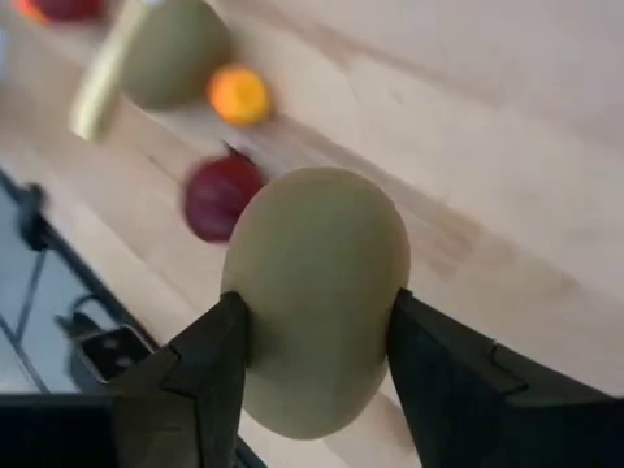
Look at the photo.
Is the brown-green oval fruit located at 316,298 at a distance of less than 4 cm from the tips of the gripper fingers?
Yes.

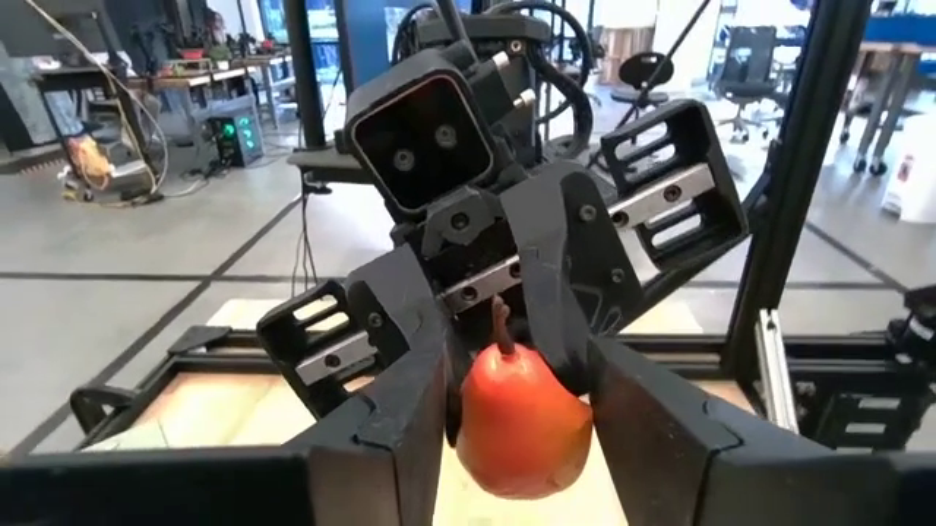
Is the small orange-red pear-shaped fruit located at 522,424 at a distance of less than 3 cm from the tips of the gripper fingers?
Yes.

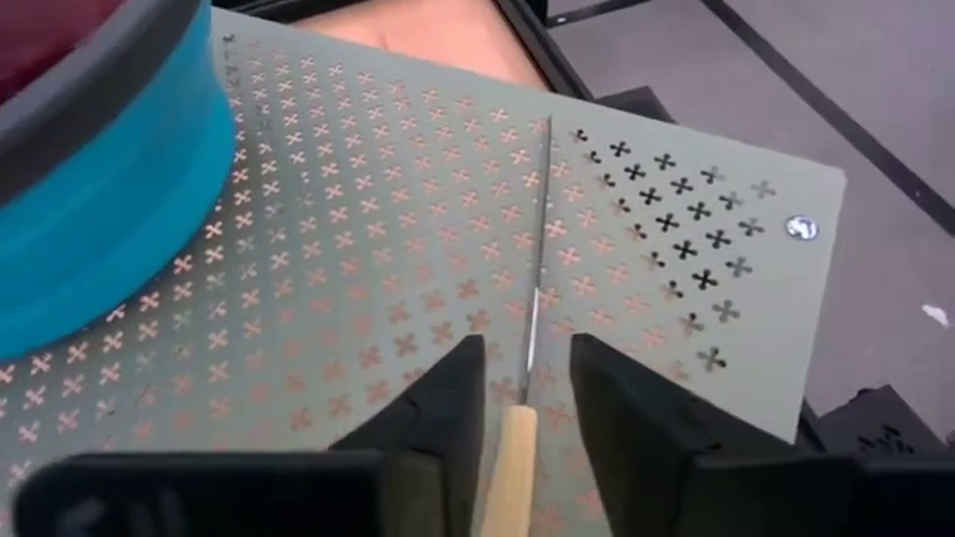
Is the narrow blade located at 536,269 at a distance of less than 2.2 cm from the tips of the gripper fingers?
No.

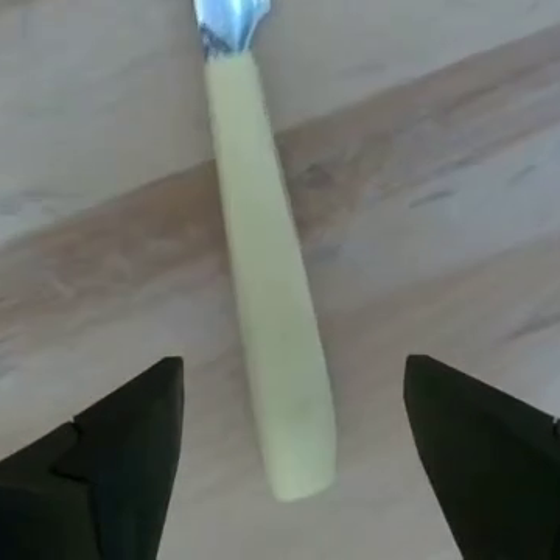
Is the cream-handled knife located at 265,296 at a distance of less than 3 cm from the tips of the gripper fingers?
Yes.

